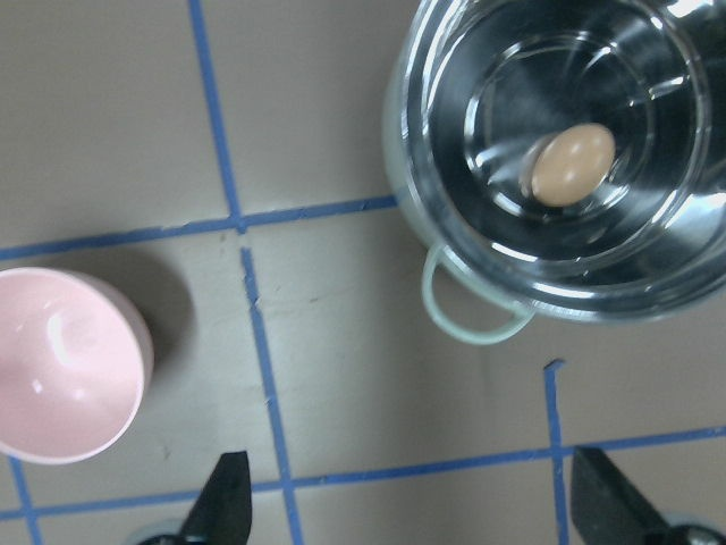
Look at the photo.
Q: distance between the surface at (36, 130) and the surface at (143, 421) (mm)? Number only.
256
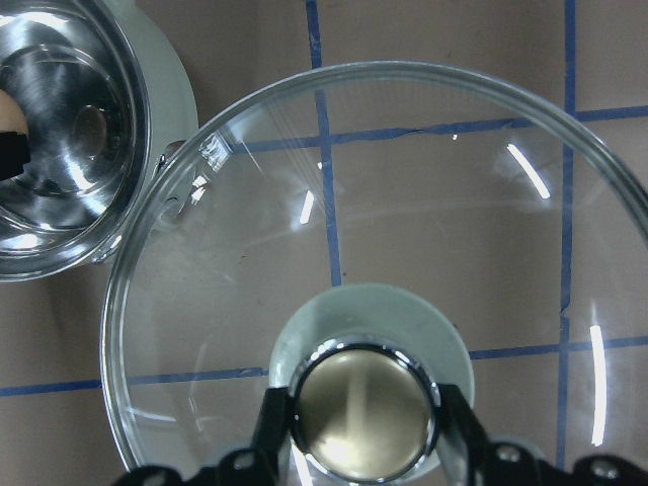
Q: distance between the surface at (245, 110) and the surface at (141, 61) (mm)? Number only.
162
